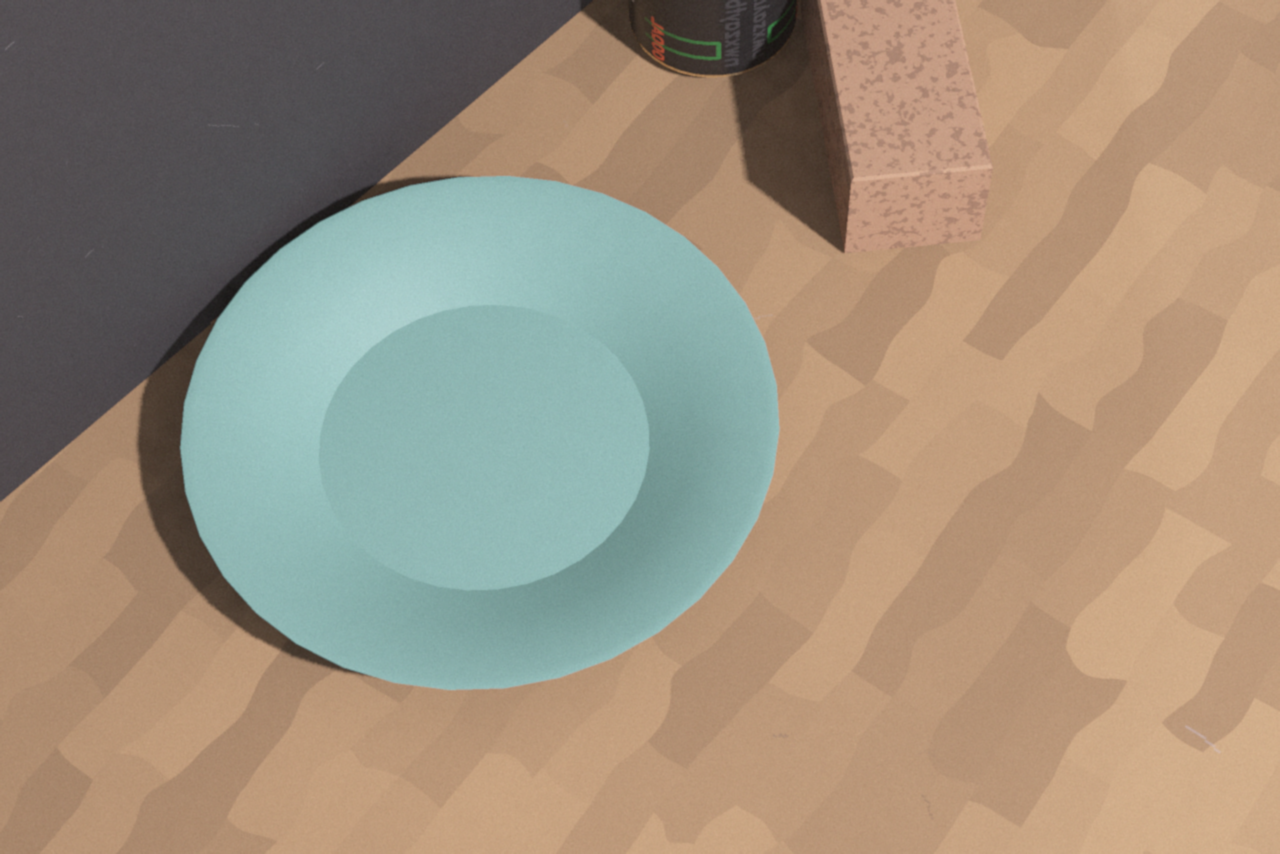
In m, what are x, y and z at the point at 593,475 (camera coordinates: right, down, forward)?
(-0.013, 0.014, 0.665)

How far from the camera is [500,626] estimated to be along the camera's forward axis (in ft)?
2.079

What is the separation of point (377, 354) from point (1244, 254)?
0.844 ft

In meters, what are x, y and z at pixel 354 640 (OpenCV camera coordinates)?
(-0.075, 0.056, 0.627)

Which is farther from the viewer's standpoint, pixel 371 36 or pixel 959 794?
pixel 371 36

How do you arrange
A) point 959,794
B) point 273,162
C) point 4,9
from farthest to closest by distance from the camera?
point 273,162 → point 959,794 → point 4,9

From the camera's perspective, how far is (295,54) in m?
0.650

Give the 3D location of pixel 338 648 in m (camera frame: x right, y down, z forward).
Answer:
(-0.079, 0.058, 0.624)

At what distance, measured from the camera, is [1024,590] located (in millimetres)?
648

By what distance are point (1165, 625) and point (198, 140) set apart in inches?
11.49

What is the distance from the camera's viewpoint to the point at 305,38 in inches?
25.55

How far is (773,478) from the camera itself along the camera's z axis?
668 mm

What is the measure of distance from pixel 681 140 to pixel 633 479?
123mm

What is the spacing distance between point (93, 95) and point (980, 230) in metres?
0.263

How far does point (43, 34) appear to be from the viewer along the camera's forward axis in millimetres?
565

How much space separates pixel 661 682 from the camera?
0.636m

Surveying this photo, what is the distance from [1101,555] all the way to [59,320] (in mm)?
291

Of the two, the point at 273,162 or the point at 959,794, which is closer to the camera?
the point at 959,794

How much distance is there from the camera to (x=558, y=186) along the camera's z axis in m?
0.699

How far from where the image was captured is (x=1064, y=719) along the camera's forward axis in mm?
628

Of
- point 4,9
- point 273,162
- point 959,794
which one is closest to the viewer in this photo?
point 4,9

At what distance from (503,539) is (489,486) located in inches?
0.68
